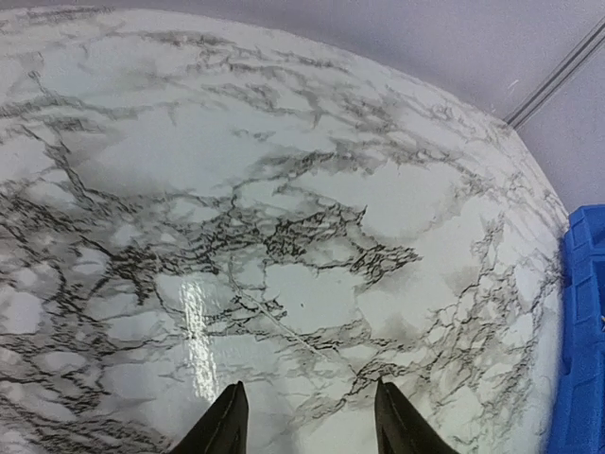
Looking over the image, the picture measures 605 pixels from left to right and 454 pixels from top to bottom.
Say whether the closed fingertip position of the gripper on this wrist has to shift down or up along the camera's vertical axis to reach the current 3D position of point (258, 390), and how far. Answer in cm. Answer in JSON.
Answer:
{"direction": "down", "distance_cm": 2.1}

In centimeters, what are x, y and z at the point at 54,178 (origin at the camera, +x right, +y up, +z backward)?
(-14.7, 3.2, -14.2)

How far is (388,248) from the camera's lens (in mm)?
224

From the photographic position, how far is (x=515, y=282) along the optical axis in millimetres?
282

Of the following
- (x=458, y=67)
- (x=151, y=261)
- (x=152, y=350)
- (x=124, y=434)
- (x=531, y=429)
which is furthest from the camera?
(x=458, y=67)

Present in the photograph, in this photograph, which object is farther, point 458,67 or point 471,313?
point 458,67

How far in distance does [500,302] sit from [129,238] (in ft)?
0.967

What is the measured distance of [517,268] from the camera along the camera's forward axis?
0.979 feet

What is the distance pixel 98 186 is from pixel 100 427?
12.6cm

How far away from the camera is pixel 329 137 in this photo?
26.3cm

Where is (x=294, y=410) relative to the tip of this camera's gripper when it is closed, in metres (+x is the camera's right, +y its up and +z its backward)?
(-0.008, -0.033, -0.046)

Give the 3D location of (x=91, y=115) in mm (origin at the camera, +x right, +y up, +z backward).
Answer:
(-148, 80, -173)

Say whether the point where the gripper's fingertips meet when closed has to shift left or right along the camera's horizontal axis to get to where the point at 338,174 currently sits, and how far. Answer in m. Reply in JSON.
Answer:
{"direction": "right", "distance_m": 0.022}

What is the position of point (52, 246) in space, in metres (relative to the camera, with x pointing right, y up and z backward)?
(-0.130, -0.006, -0.126)

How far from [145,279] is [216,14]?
0.345m

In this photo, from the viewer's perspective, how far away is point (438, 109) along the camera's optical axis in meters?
0.428

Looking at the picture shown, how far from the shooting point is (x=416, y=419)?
0.222ft

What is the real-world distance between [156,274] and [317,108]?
8.22 inches

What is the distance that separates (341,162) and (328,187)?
36mm

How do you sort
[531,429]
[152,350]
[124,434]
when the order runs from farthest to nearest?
[531,429]
[152,350]
[124,434]

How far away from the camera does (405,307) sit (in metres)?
0.202

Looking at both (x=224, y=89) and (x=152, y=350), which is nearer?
(x=152, y=350)

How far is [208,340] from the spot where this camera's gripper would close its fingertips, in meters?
0.068

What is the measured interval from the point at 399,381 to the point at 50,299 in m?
0.193

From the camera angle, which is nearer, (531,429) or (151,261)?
(151,261)

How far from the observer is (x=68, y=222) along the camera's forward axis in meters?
0.136

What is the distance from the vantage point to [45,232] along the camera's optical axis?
0.128 metres
